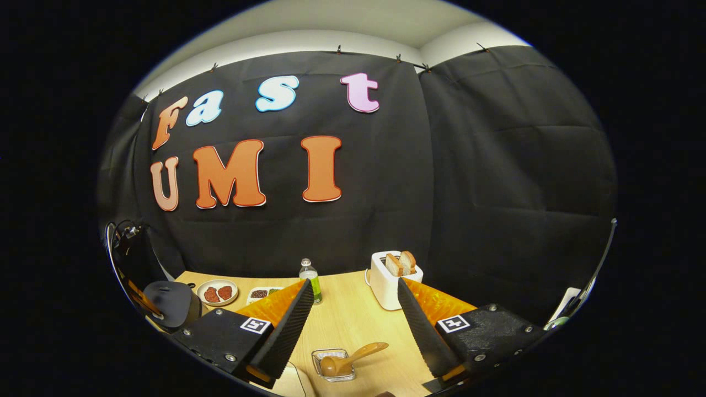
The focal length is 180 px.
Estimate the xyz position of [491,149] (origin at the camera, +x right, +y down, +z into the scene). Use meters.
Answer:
(0.589, -0.260, 0.548)

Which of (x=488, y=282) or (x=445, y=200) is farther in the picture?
(x=445, y=200)

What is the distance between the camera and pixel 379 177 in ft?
2.77

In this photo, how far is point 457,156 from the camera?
2.363 ft

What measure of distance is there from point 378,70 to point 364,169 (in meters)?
0.72

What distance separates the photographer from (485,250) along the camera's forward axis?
0.57 metres

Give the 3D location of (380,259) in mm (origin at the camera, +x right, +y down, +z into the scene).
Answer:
(90, 221, 569)

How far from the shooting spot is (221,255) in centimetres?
63.4

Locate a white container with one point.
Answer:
[289, 386]

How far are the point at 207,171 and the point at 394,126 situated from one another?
3.129ft

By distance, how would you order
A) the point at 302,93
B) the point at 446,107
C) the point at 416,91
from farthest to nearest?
the point at 416,91, the point at 446,107, the point at 302,93

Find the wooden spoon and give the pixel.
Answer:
(353, 357)

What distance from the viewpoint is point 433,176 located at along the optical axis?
0.87 m

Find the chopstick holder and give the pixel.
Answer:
[344,378]

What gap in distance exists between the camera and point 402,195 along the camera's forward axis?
0.87m

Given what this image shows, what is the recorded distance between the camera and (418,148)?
88.7 cm

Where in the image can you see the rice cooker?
(171,301)

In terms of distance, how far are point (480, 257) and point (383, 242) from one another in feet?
1.67

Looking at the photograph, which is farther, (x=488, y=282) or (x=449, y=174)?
(x=449, y=174)

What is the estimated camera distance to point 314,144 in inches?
28.07

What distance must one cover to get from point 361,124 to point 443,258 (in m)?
0.87
